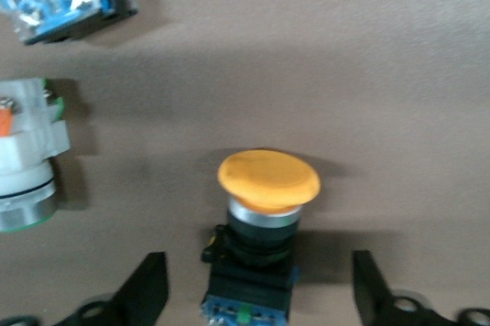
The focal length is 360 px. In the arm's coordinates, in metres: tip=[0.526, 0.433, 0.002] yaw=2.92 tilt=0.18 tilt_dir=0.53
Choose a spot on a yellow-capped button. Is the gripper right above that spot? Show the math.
Yellow-capped button: pixel (260, 231)
Spot straight below the gripper: (259, 260)
Offset right in the picture ≈ 0.005 m
Offset up in the picture ≈ 0.028 m
Picture right, in the arm's axes = (cos(yaw), sin(yaw)) = (cos(2.92), sin(2.92)) = (-0.976, 0.220)
Picture up, in the arm's axes = (-sin(yaw), cos(yaw)) = (-0.220, -0.976)
Move = offset right × picture right + offset up × picture up = 0.005 × (-0.976, 0.220) + 0.028 × (-0.220, -0.976) = (-0.011, -0.026) m
New position = tip + move = (0.526, 0.433) + (-0.011, -0.026) = (0.515, 0.407) m
Length of the move = √((-0.011)² + (-0.026)²) = 0.028 m
Lined up (within 0.02 m)? 0.028 ≥ 0.02, so no
